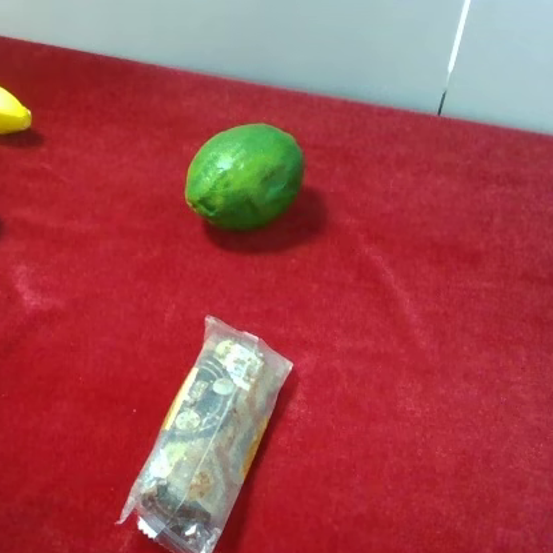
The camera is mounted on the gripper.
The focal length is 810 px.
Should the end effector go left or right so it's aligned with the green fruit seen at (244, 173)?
right

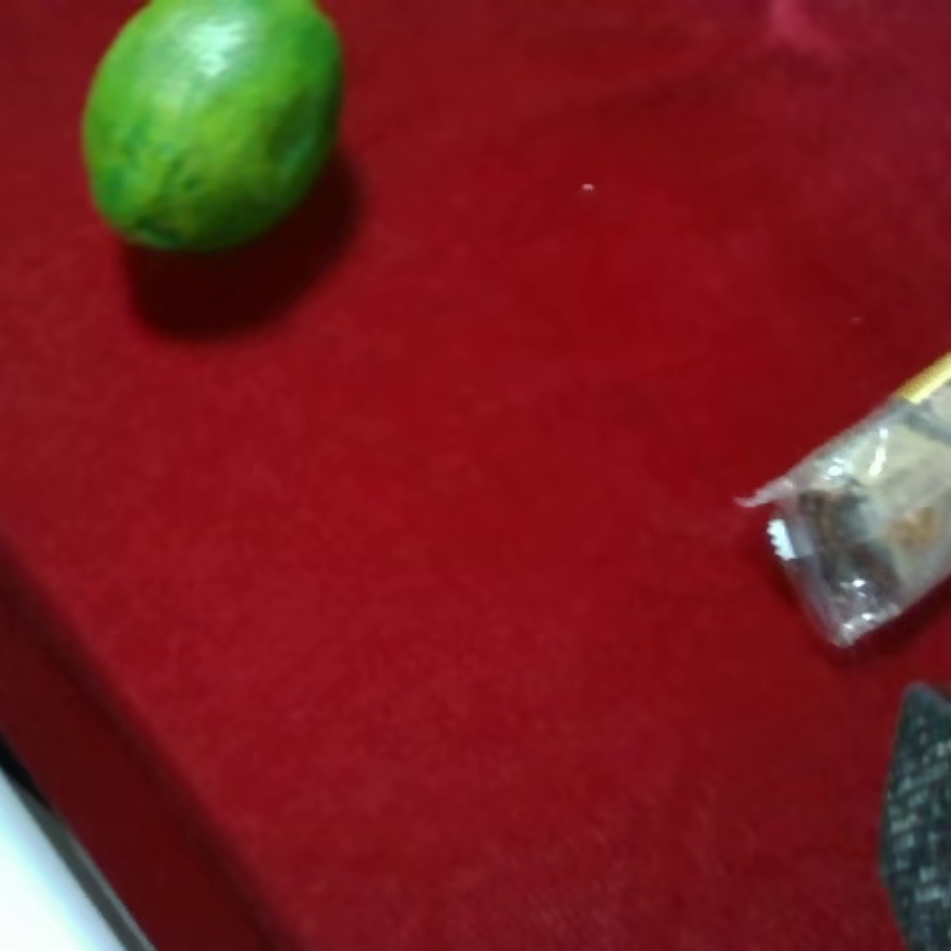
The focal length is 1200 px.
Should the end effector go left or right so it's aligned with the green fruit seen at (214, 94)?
left

